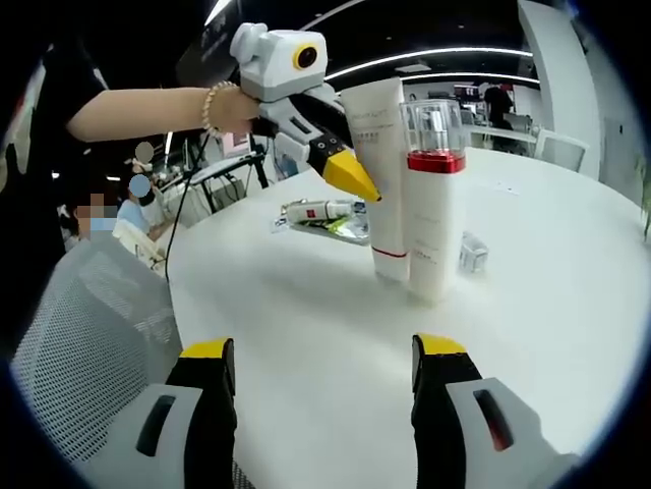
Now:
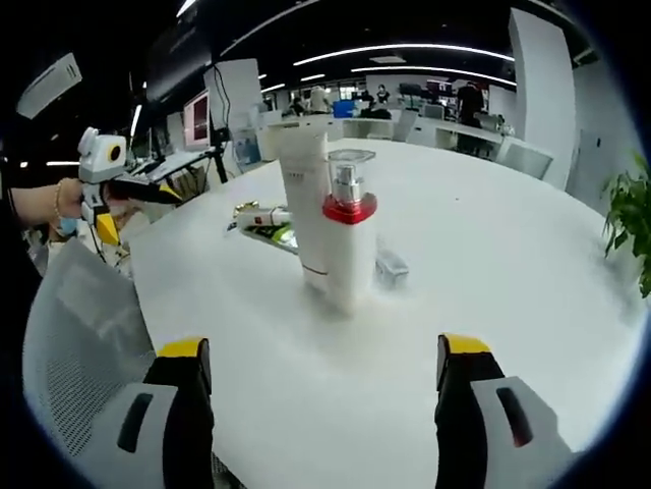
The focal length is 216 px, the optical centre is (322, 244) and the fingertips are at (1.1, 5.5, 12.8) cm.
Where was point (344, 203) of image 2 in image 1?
[432, 151]
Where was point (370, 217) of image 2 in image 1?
[461, 172]
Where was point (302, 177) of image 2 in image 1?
[377, 137]
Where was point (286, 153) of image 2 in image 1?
[355, 112]
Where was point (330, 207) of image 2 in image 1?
[416, 157]
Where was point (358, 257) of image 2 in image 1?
[451, 220]
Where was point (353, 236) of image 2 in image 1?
[447, 192]
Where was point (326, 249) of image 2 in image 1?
[406, 219]
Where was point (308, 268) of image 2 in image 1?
[381, 251]
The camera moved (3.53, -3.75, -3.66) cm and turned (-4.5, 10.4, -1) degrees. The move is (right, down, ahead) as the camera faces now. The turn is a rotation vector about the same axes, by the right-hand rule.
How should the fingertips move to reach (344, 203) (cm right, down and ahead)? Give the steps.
Match in image 1: (432, 151)
Lens distortion: too large to triangulate
Estimated depth ≈ 16.0 cm
Right of the camera = (x - centre x) * depth / focal length = (344 - 322) * 16.0 / 216 = 1.6 cm
Down from the camera = (y - centre y) * depth / focal length = (203 - 244) * 16.0 / 216 = -3.0 cm
Offset = (right, down, depth) - fingertips = (1.6, -3.0, 16.0) - (1.1, 5.5, 12.8) = (0.5, -8.5, 3.2) cm
Would the fingertips close on that exact spot? no
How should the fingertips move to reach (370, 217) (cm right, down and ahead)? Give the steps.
Match in image 1: (461, 172)
Lens distortion: too large to triangulate
Estimated depth ≈ 16.8 cm
Right of the camera = (x - centre x) * depth / focal length = (370 - 322) * 16.8 / 216 = 3.7 cm
Down from the camera = (y - centre y) * depth / focal length = (217 - 244) * 16.8 / 216 = -2.1 cm
Offset = (right, down, depth) - fingertips = (3.7, -2.1, 16.8) - (1.1, 5.5, 12.8) = (2.6, -7.6, 4.0) cm
Would the fingertips close on that exact spot? no
